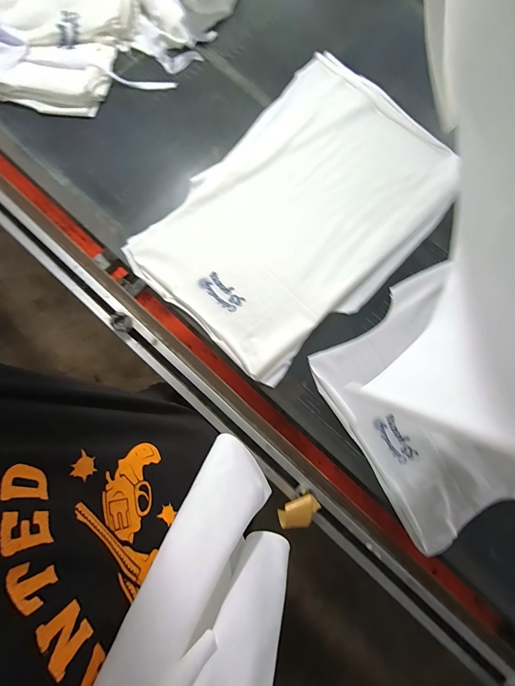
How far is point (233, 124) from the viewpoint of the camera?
0.774 meters

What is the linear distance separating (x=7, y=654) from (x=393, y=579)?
67.4 centimetres

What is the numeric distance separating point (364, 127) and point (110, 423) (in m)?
0.906

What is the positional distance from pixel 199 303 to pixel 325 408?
0.362 m

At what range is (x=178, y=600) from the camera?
221 millimetres

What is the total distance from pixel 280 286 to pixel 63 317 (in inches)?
50.07

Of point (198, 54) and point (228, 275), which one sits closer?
point (228, 275)

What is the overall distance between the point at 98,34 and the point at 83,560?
3.712 ft

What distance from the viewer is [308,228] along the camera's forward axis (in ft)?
2.427

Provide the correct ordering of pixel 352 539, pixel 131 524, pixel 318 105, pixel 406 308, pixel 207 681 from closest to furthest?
pixel 207 681 → pixel 131 524 → pixel 352 539 → pixel 406 308 → pixel 318 105

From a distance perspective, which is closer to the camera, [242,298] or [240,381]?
[242,298]

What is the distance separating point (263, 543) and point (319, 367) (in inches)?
15.15

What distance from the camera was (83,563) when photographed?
20.5 centimetres

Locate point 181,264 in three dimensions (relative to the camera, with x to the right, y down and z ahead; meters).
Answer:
(-0.172, -0.179, 0.706)

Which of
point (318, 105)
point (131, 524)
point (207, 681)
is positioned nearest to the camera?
point (207, 681)

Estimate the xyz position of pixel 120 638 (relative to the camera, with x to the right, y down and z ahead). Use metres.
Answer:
(-0.083, 0.180, 0.189)

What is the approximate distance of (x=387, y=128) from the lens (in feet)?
2.622

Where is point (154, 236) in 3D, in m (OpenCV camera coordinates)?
(-0.235, -0.245, 0.713)

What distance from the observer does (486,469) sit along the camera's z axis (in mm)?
664

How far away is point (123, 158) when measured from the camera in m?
0.754

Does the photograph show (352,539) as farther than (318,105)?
No

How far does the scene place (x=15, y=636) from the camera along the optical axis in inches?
5.99

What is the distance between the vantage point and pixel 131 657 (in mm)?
182
